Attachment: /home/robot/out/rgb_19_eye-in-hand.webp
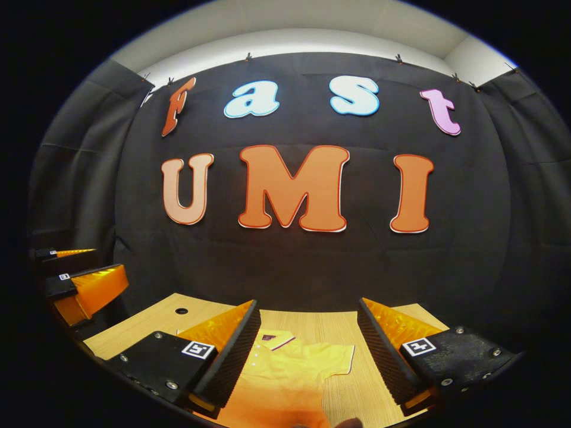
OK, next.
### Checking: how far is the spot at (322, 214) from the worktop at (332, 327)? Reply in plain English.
~41.8 cm

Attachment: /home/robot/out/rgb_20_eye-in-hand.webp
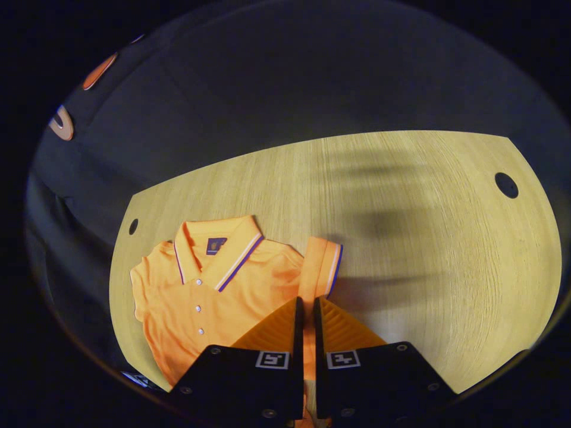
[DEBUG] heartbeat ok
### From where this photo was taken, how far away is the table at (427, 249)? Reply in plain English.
About 15.7 cm.

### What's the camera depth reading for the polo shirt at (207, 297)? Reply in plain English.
I'd say 22.6 cm.

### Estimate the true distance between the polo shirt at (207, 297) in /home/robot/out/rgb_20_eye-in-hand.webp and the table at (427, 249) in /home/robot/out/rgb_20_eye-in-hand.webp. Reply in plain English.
28.3 cm

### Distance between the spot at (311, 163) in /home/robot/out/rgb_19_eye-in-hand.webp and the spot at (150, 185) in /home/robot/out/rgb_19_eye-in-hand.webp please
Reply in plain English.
Around 64.7 cm.

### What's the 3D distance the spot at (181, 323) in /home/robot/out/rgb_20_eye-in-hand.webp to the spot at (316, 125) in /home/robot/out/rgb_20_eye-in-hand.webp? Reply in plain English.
Roughly 40.6 cm in a straight line.

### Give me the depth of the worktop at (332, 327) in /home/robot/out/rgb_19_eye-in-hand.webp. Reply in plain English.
Roughly 49.4 cm.

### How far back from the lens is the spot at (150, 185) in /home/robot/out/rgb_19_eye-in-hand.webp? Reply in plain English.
Roughly 63.7 cm.

